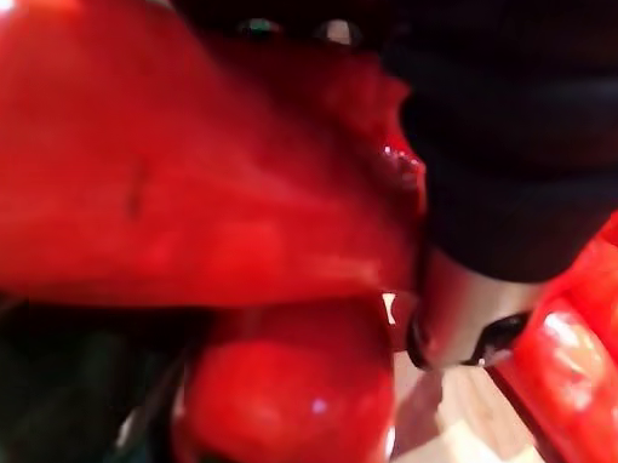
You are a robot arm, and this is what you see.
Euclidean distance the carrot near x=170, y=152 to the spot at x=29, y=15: 27 mm
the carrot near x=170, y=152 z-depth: 64 mm
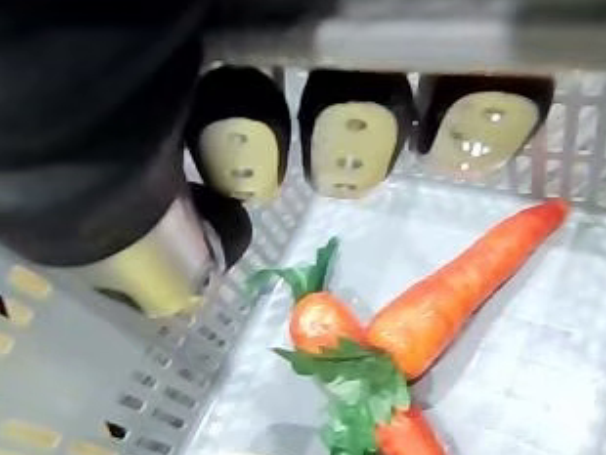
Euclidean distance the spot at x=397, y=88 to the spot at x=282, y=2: 33 mm
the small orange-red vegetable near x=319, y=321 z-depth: 326 mm
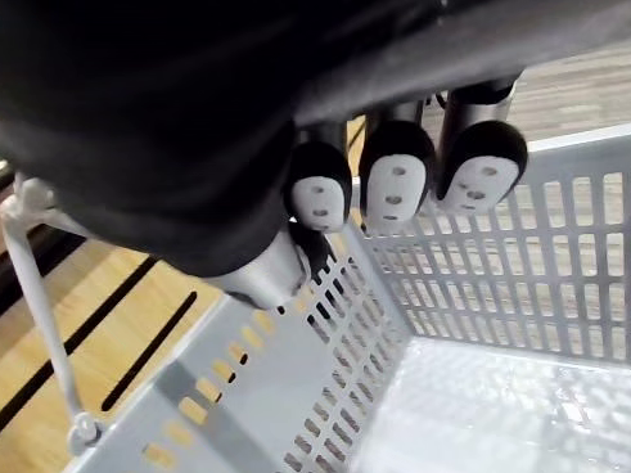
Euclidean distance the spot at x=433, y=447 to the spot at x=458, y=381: 59 mm
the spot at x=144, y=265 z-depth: 772 mm
